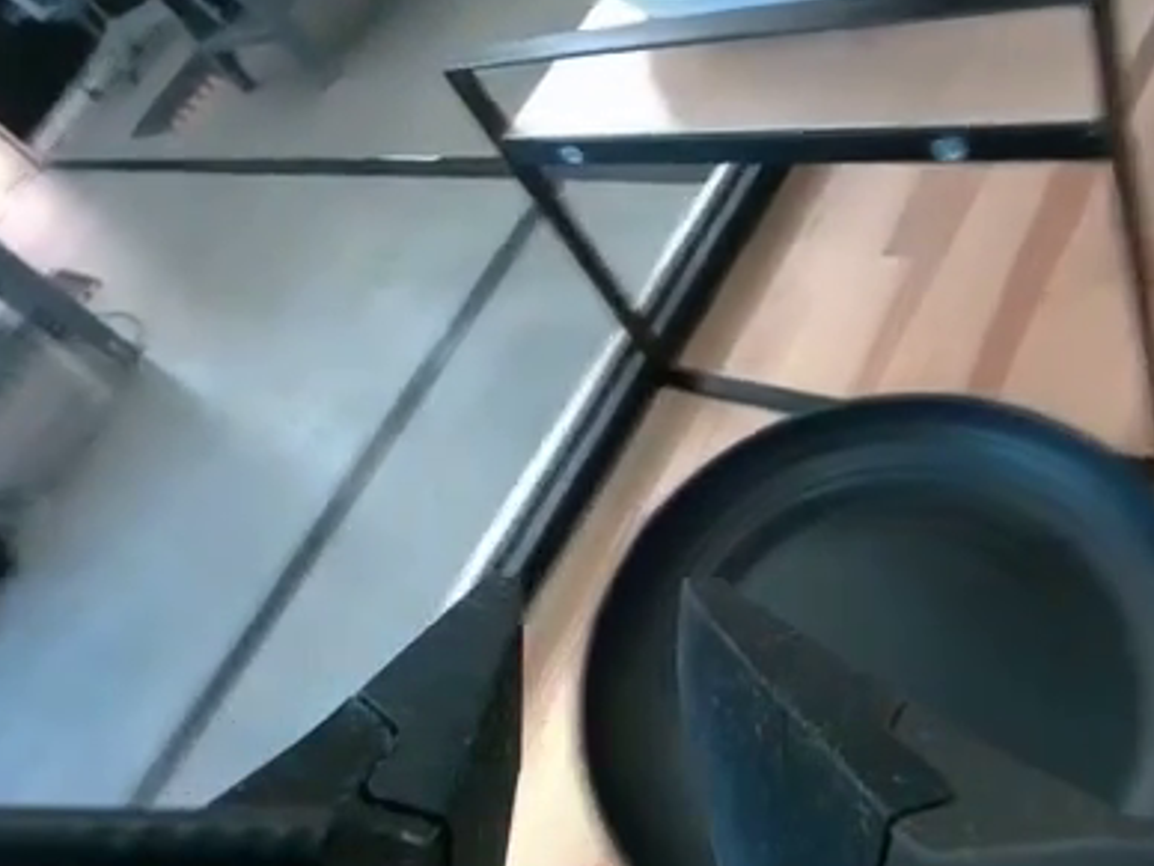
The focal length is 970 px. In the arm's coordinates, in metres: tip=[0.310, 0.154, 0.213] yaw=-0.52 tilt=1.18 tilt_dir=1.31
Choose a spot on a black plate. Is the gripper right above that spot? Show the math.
Black plate: pixel (965, 626)
Going straight down, the gripper lands: below the picture
Offset right in the picture ≈ 0.022 m
Offset up in the picture ≈ 0.108 m
Picture right, in the arm's axes = (cos(yaw), sin(yaw)) = (cos(-0.52), sin(-0.52)) = (0.868, -0.497)
Picture up, in the arm's axes = (-sin(yaw), cos(yaw)) = (0.497, 0.868)
Move = offset right · picture right + offset up · picture up = 0.022 · (0.868, -0.497) + 0.108 · (0.497, 0.868) = (0.073, 0.083) m
Target = tip + move = (0.310, 0.154) + (0.073, 0.083) = (0.383, 0.237) m
Length of the move = √(0.073² + 0.083²) = 0.111 m
Lined up (within 0.02 m)? 0.111 ≥ 0.02, so no
